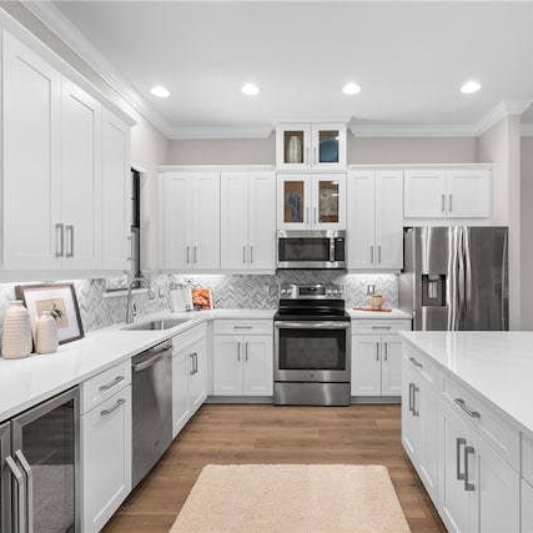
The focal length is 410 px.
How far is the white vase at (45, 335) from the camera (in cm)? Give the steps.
Endpoints: (46, 311), (46, 354)
Actual size ≈ 22.5 cm
Size in the image = 354 - 311 = 43 px
Depth = focal length · actual size / size in the image = 410 · 22.5 / 43 = 214.5 cm
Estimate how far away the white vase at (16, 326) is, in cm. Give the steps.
Endpoints: (16, 300), (16, 359)
Actual size ≈ 29.4 cm
Size in the image = 359 - 300 = 59 px
Depth = focal length · actual size / size in the image = 410 · 29.4 / 59 = 204.3 cm
